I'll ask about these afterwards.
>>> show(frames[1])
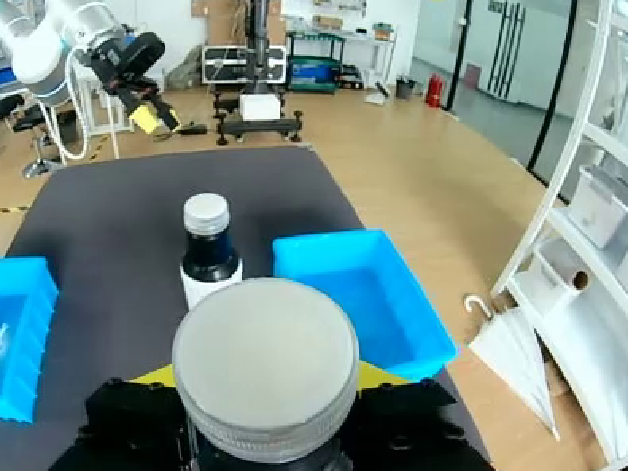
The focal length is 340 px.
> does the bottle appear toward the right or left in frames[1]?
left
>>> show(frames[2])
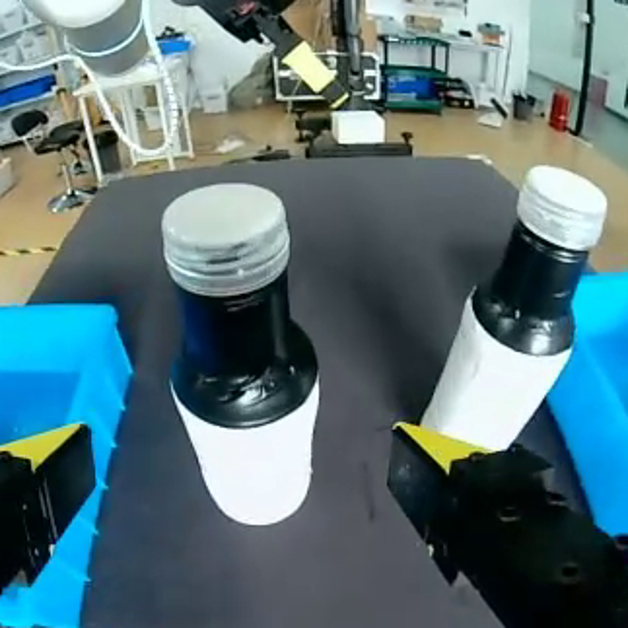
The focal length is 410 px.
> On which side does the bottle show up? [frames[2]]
right
